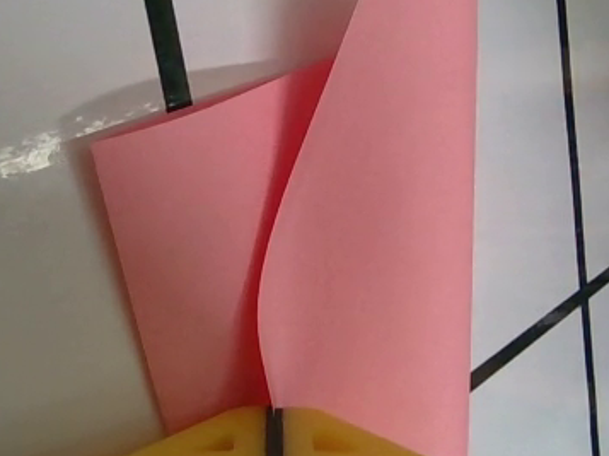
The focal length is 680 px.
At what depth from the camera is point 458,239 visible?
0.342 feet

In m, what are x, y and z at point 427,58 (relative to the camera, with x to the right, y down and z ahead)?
(0.017, -0.024, 0.095)

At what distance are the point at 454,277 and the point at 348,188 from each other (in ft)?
0.082

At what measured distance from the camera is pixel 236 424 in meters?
0.085

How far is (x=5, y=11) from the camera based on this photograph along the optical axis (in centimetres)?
6.8

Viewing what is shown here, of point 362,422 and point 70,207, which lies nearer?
point 70,207

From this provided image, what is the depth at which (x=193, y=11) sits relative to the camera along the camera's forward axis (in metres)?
0.084

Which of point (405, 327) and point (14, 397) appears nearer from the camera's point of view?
point (14, 397)

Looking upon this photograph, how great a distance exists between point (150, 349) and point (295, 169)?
29 millimetres

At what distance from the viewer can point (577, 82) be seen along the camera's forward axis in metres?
0.153

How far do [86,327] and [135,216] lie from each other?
0.56 inches

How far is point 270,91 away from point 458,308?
4.6 centimetres

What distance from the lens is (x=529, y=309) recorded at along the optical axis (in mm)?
148

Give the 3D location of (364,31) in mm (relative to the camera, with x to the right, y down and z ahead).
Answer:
(8, -26, 90)

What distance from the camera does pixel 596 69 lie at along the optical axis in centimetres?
15.9

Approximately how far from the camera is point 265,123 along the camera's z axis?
87mm

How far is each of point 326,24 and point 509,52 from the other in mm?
50

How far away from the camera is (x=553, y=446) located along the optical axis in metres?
0.160

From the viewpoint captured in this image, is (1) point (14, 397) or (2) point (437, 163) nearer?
(1) point (14, 397)

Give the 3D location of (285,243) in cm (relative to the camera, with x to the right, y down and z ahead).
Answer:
(-0.3, 0.2, 8.9)

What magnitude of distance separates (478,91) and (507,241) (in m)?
0.032
